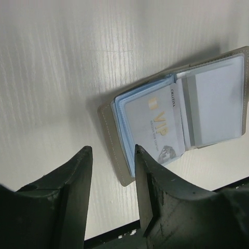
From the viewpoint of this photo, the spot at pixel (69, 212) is 2.8 inches away.
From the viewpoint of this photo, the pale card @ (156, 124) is 7.9 inches away.
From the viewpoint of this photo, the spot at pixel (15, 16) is 5.1 inches away.
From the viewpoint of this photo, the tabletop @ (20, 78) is 5.7 inches away.
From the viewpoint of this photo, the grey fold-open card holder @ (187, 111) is 8.3 inches away.
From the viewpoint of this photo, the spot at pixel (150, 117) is 7.7 inches away.
